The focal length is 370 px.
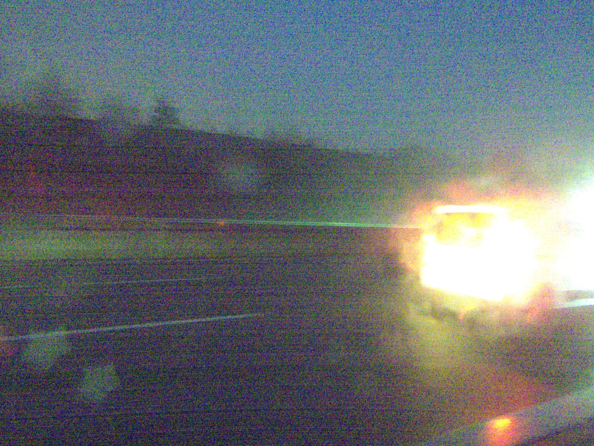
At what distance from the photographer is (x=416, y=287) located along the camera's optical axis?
431 cm

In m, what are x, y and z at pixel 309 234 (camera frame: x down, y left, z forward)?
(0.48, -0.54, 16.17)

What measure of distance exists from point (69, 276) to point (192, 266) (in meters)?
3.07

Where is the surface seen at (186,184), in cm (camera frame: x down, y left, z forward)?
(-404, 1198, 4060)

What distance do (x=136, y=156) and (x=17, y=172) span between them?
1200cm

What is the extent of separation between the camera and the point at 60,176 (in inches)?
1485

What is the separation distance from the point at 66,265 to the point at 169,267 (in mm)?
2784

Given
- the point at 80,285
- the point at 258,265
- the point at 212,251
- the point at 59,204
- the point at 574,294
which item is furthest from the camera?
the point at 59,204

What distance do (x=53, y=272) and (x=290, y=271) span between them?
230 inches

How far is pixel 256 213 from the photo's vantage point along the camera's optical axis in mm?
42600

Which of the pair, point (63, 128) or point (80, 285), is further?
point (63, 128)

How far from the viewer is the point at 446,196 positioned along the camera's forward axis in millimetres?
4723

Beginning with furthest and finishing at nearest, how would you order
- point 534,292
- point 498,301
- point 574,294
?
point 574,294
point 534,292
point 498,301

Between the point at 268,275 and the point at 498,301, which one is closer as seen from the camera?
the point at 498,301

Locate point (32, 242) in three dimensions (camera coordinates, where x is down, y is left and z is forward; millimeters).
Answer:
(608, 8380, 12142)

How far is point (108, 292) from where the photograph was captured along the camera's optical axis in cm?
714

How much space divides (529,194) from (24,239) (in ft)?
45.2

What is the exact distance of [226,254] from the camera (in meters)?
14.4

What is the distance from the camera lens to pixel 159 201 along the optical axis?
3962 centimetres

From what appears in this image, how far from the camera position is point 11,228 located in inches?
528

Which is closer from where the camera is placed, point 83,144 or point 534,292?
point 534,292

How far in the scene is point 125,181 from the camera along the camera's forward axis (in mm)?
38675

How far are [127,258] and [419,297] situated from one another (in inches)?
445
